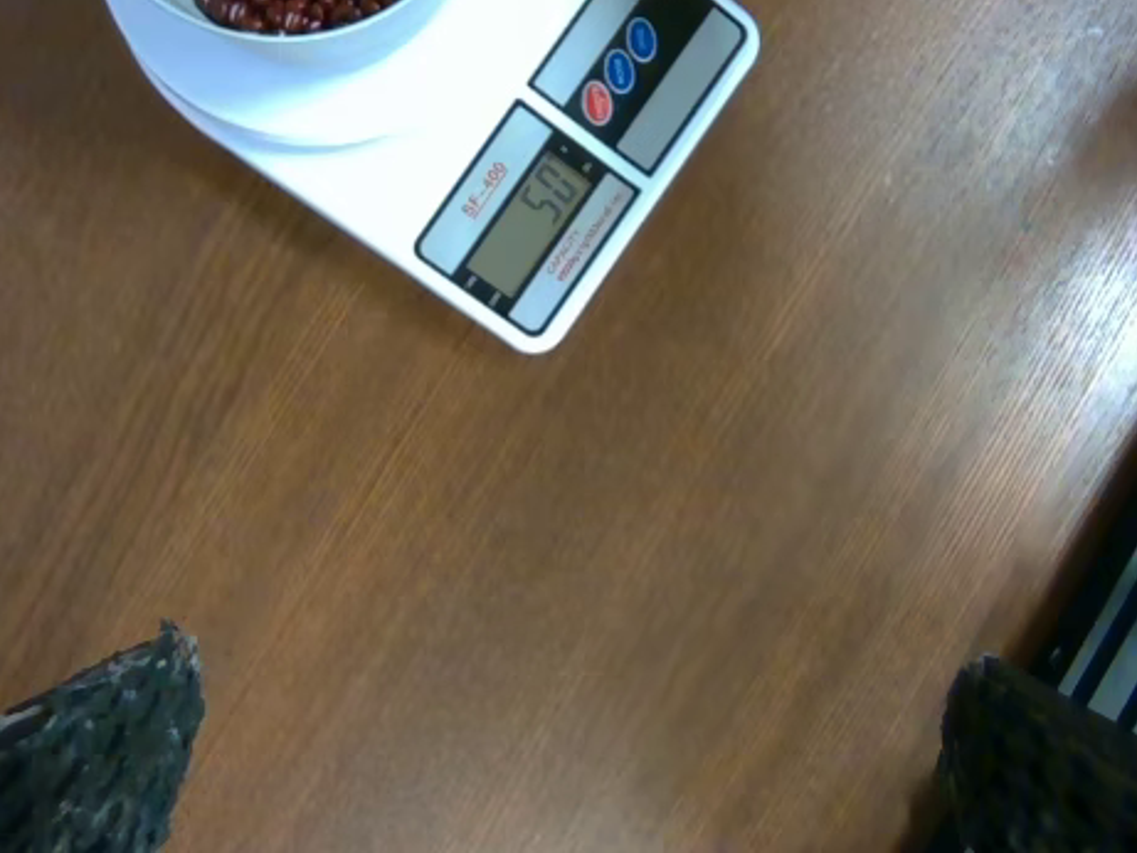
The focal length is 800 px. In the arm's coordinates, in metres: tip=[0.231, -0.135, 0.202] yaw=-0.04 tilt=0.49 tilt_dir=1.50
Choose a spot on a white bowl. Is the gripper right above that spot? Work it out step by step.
White bowl: at (351, 48)
Spot straight below the gripper: (572, 519)
Error right in the picture ≈ -0.067 m
Error up in the picture ≈ 0.146 m
Picture right, in the arm's axes = (cos(yaw), sin(yaw)) = (cos(-0.04), sin(-0.04)) = (0.999, -0.040)
Picture up, in the arm's axes = (-sin(yaw), cos(yaw)) = (0.040, 0.999)
Move = error right · picture right + error up · picture up = -0.067 · (0.999, -0.040) + 0.146 · (0.040, 0.999) = (-0.061, 0.149) m
Target = tip + move = (0.231, -0.135) + (-0.061, 0.149) = (0.170, 0.014) m
Length of the move = √((-0.061)² + 0.149²) = 0.161 m
Lined up (within 0.02 m)? 0.161 ≥ 0.02, so no
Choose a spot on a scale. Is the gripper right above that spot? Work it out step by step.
Scale: at (489, 151)
Spot straight below the gripper: (572, 519)
Error right in the picture ≈ -0.031 m
Error up in the picture ≈ 0.134 m
Picture right, in the arm's axes = (cos(yaw), sin(yaw)) = (cos(-0.04), sin(-0.04)) = (0.999, -0.040)
Picture up, in the arm's axes = (-sin(yaw), cos(yaw)) = (0.040, 0.999)
Move = error right · picture right + error up · picture up = -0.031 · (0.999, -0.040) + 0.134 · (0.040, 0.999) = (-0.026, 0.135) m
Target = tip + move = (0.231, -0.135) + (-0.026, 0.135) = (0.205, 0.000) m
Length of the move = √((-0.026)² + 0.135²) = 0.137 m
Lined up (within 0.02 m)? 0.137 ≥ 0.02, so no
